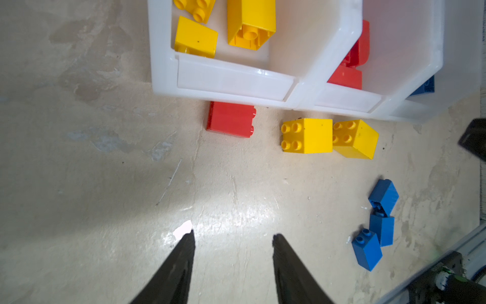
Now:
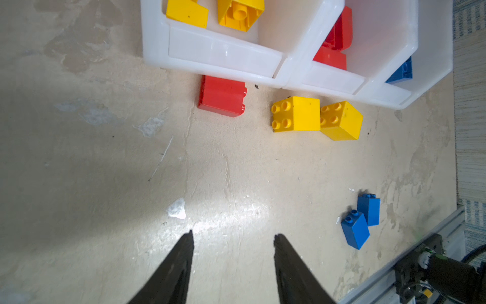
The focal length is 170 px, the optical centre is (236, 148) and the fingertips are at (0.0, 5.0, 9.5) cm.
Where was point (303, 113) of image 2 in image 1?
[315, 135]
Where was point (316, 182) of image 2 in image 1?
[326, 201]
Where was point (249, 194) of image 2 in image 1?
[256, 216]
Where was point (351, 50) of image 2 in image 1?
[368, 66]
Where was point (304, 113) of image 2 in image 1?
[316, 135]
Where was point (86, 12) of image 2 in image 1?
[98, 40]
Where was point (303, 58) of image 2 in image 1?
[316, 81]
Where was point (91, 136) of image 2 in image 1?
[102, 163]
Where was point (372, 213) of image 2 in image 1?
[385, 233]
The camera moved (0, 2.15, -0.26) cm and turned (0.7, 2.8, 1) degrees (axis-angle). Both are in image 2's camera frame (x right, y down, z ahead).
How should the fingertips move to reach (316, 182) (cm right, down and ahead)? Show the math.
In image 1: (326, 201)
Lens distortion: small
Corrected for the turn = (326, 201) rotated by (-0.7, -2.8, -1) degrees = (317, 200)
Shift in y = 200 - 182 = 18 px
Pixels from centre = 200 - 148 = 52 px
Depth = (focal length · move down - pixels from centre · move ahead) / shift = (170 · 2.15 - 52 · (-0.26)) / 18 = (365.5 - (-13.52)) / 18 = 379.02 / 18 = 21.1 cm
Right of the camera ≈ 9.9 cm
Down from the camera ≈ 4.0 cm
Offset = (right, down, depth) - fingertips = (9.9, 4.0, 21.1) - (0.0, 5.0, 9.5) = (9.9, -1.0, 11.6) cm
If I closed now, would that point be between the fingertips? no
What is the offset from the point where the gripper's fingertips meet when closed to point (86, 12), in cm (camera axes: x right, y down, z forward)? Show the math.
In image 1: (98, 40)
Lens distortion: small
Corrected for the turn = (98, 40) rotated by (-0.7, -2.8, -1) degrees = (83, 41)
Shift in y = 41 - 12 = 29 px
Pixels from centre = 41 - 148 = -107 px
Depth = (focal length · move down - pixels from centre · move ahead) / shift = (170 · 2.15 - (-107) · (-0.26)) / 29 = (365.5 - 27.82) / 29 = 337.68 / 29 = 11.6 cm
Right of the camera ≈ -10.3 cm
Down from the camera ≈ -8.7 cm
Offset = (right, down, depth) - fingertips = (-10.3, -8.7, 11.6) - (0.0, 5.0, 9.5) = (-10.3, -13.7, 2.1) cm
If I closed now, would that point be between the fingertips? no
